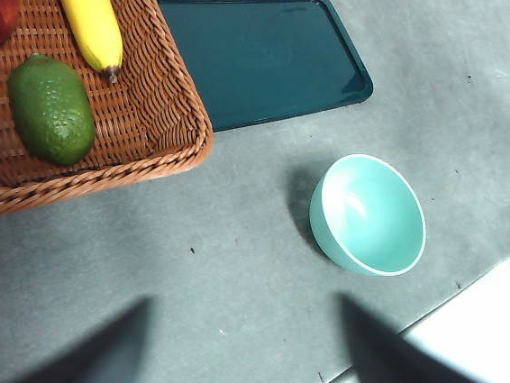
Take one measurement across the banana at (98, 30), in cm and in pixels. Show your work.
Physical size ≈ 3.8 cm
Endpoints: (75, 39), (118, 24)
Size in pixels = √((118 - 75)² + (39 - 24)²) = 46 px
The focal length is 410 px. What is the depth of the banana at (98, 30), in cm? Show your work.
Distance = focal length × physical size / size in pixels = 410 × 3.8 / 46 = 33.9 cm
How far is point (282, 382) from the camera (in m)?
0.35
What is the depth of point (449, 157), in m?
0.56
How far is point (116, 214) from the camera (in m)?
0.34
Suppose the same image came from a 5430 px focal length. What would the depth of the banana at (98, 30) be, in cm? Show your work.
Distance = focal length × physical size / size in pixels = 5430 × 3.8 / 46 = 448.6 cm
